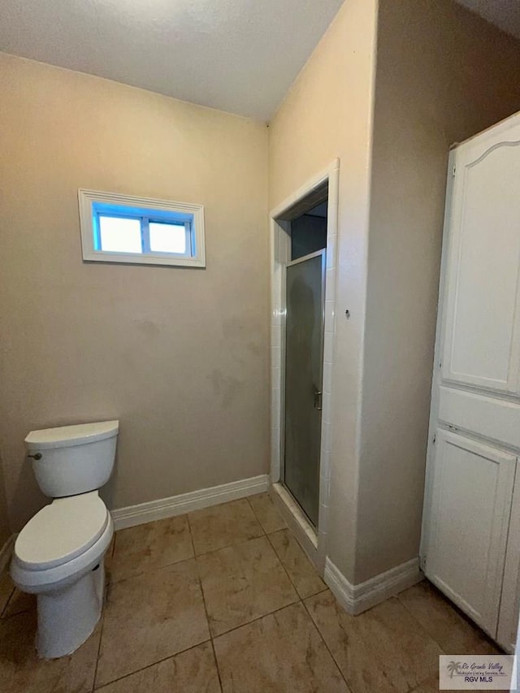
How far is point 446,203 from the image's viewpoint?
122 centimetres

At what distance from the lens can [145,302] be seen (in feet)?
5.64

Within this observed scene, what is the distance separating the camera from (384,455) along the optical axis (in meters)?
1.26

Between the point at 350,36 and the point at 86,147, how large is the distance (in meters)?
1.37

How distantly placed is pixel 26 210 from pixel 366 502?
7.21 ft

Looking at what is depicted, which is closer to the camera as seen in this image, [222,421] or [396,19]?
[396,19]

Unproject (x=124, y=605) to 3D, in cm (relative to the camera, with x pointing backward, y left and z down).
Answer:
(-132, 64, 122)

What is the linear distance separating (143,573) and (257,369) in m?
1.32

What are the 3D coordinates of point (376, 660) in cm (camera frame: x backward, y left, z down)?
(-111, -46, 123)

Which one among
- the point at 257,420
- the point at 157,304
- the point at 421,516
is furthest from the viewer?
the point at 257,420

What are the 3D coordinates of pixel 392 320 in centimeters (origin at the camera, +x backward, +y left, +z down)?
(-119, -56, -11)

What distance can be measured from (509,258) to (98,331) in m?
1.96

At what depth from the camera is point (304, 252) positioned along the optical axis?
201cm

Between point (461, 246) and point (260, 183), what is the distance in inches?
51.6

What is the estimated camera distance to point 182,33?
1.27 metres

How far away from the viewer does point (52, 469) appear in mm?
1432

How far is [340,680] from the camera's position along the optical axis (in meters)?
1.05

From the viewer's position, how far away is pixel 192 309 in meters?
1.83

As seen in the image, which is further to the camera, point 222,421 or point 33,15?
point 222,421

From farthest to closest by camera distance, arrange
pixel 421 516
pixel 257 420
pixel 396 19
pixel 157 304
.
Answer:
pixel 257 420, pixel 157 304, pixel 421 516, pixel 396 19

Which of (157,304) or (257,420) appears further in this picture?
(257,420)

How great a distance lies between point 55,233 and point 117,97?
824mm

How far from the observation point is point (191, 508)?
6.46 ft
